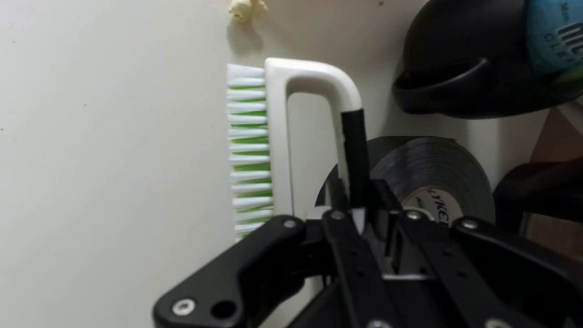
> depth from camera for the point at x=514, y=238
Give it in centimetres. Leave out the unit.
11.2
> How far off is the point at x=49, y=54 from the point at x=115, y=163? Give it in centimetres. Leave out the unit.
6.8
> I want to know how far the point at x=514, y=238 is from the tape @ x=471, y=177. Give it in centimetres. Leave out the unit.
16.8
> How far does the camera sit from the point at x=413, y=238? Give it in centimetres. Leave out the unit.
10.8
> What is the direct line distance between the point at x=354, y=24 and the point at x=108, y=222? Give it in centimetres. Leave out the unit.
22.5
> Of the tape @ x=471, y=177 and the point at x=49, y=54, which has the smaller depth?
point at x=49, y=54
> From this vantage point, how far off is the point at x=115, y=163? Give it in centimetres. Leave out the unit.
20.3
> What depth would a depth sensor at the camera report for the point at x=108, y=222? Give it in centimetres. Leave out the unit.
20.4
